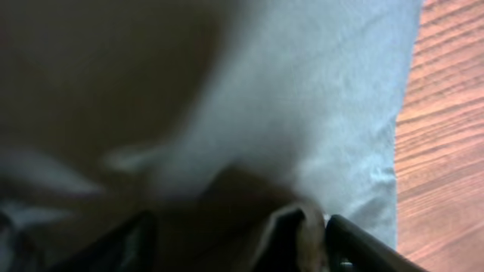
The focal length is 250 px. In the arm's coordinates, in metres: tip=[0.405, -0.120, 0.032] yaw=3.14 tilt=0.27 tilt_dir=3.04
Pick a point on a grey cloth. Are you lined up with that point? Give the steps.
Grey cloth: pixel (251, 85)
Going straight down, the gripper lands at: (222, 170)
Gap right in the picture: about 0.014 m
Gap up in the picture: about 0.043 m
Picture right, in the arm's axes = (cos(yaw), sin(yaw)) = (cos(3.14), sin(3.14)) = (-1.000, 0.002)
Picture up, in the arm's axes = (-sin(yaw), cos(yaw)) = (-0.002, -1.000)
Move = gap right * picture right + gap up * picture up = 0.014 * (-1.000, 0.002) + 0.043 * (-0.002, -1.000) = (-0.014, -0.043) m
Goal = tip + move = (0.405, -0.120) + (-0.014, -0.043) = (0.391, -0.163) m
Length of the move = sqrt((-0.014)^2 + (-0.043)^2) = 0.045 m
Lined up (within 0.02 m)? 0.045 >= 0.02, so no
